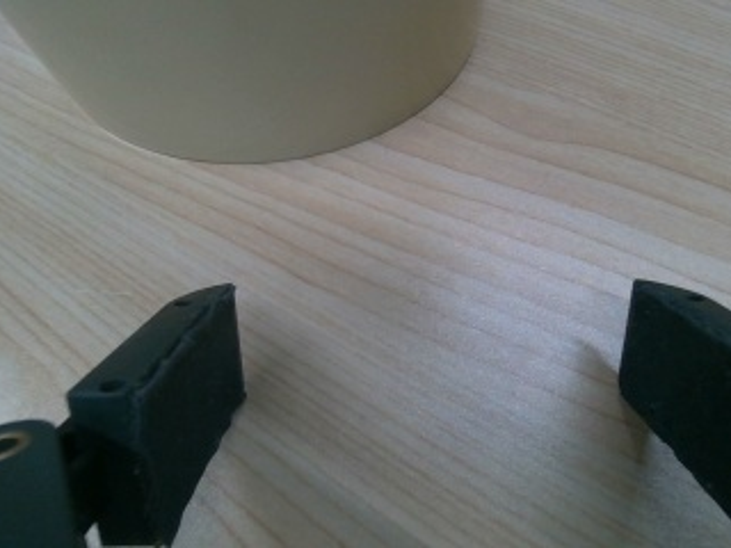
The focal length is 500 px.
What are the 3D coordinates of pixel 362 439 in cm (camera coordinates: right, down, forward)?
(-0.1, 3.2, 9.7)

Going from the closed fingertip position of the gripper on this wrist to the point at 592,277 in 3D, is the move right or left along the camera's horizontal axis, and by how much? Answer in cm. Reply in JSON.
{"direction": "right", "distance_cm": 3.8}

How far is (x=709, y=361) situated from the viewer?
6.6 cm

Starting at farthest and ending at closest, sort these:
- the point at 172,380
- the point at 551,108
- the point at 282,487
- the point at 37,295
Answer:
the point at 551,108
the point at 37,295
the point at 282,487
the point at 172,380

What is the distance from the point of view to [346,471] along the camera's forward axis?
0.308 feet

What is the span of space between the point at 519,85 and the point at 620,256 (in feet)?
0.20

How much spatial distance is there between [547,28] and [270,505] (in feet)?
0.51

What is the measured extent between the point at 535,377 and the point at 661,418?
0.091ft

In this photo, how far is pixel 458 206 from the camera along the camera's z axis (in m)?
0.12

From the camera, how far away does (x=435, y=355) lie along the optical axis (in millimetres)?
104

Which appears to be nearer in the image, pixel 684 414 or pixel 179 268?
pixel 684 414

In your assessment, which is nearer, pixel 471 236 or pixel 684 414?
pixel 684 414

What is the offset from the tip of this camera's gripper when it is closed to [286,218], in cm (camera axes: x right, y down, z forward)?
(-3.4, -2.0, 1.1)

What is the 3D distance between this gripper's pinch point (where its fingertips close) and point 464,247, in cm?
1.6

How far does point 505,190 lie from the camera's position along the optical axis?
0.409 feet

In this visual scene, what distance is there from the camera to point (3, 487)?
4.9 cm

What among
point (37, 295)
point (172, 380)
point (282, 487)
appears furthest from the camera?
point (37, 295)

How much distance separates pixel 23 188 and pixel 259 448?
94mm

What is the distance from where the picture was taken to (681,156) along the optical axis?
0.420ft

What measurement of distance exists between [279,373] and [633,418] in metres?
0.07

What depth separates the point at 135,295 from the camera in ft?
0.38

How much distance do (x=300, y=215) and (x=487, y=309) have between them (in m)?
0.05

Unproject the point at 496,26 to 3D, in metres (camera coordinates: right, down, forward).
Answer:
(0.042, -0.080, 0.157)

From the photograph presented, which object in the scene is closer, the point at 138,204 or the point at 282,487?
the point at 282,487

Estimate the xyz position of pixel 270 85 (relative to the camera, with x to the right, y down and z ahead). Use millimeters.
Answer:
(-21, -41, 109)

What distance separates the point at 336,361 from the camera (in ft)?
0.34

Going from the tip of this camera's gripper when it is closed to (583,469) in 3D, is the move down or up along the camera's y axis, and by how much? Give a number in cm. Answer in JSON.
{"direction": "down", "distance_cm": 3.1}
